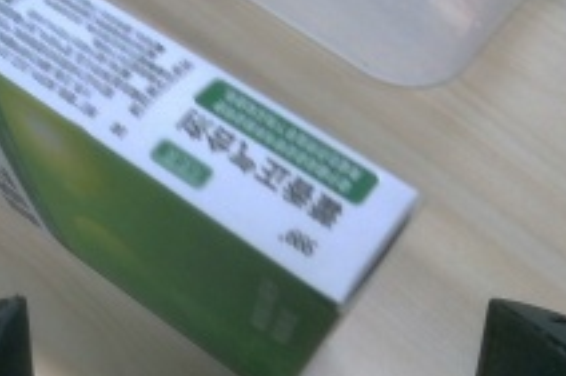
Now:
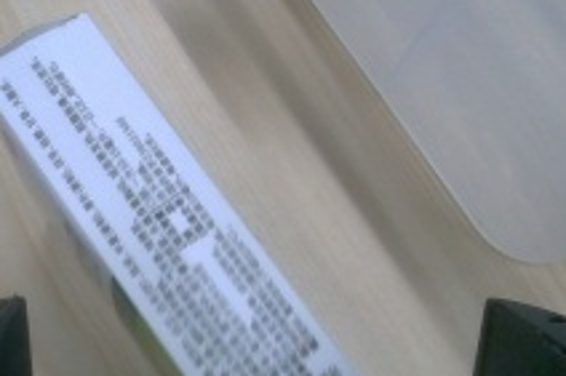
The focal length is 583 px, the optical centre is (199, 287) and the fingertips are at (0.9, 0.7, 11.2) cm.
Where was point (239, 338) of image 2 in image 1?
[83, 55]
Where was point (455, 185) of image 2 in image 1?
[330, 41]
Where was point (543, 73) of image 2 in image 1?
out of view
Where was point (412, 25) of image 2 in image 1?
out of view
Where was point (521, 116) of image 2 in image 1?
out of view
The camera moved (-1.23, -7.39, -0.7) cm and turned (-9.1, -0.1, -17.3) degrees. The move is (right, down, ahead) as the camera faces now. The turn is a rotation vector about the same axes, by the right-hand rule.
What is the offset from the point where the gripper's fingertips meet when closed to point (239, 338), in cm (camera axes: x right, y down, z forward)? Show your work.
Same point in image 1: (83, 55)
Lens distortion: small
Without the rotation = (83, 55) rotated by (9.1, 0.1, 17.3) degrees = (169, -86)
Shift in y = -86 - 338 = -424 px
Pixels from centre = -86 - 287 = -373 px
Depth = (focal length * move down - pixels from centre * move ahead) / shift = (583 * (-7.39) - (-373) * (-0.7)) / (-424) = (-4308.37 - 261.1) / (-424) = -4569.47 / (-424) = 10.8 cm
Right of the camera = (x - centre x) * depth / focal length = (239 - 199) * 10.8 / 583 = 0.7 cm
Down from the camera = (y - centre y) * depth / focal length = (338 - 287) * 10.8 / 583 = 0.9 cm
Offset = (right, down, depth) - fingertips = (0.7, 0.9, 10.8) - (0.9, 0.7, 11.2) = (-0.2, 0.2, -0.4) cm
Would closing now pinch that exact spot? yes
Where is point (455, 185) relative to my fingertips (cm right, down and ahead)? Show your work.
Same point in image 1: (330, 41)
Lens distortion: small
Without the rotation = (330, 41) rotated by (9.1, 0.1, 17.3) degrees = (429, -19)
Shift in y = -19 - 185 = -204 px
Pixels from centre = -19 - 287 = -306 px
Depth = (focal length * move down - pixels from centre * move ahead) / shift = (583 * (-7.39) - (-306) * (-0.7)) / (-204) = (-4308.37 - 214.2) / (-204) = -4522.57 / (-204) = 22.2 cm
Right of the camera = (x - centre x) * depth / focal length = (455 - 199) * 22.2 / 583 = 9.7 cm
Down from the camera = (y - centre y) * depth / focal length = (185 - 287) * 22.2 / 583 = -3.9 cm
Offset = (right, down, depth) - fingertips = (9.7, -3.9, 22.2) - (0.9, 0.7, 11.2) = (8.8, -4.6, 11.0) cm
Would closing now pinch that exact spot? no
